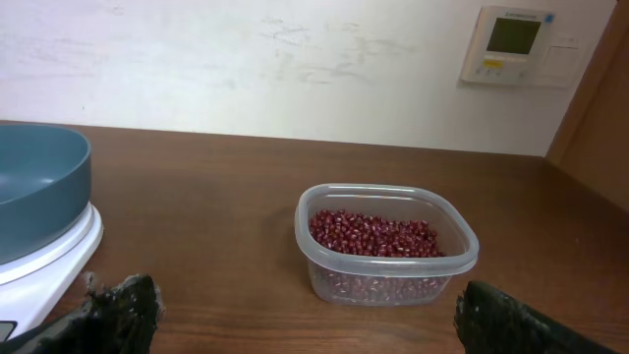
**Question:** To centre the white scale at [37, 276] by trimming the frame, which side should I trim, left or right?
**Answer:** right

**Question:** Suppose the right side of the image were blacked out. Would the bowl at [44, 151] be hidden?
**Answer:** no

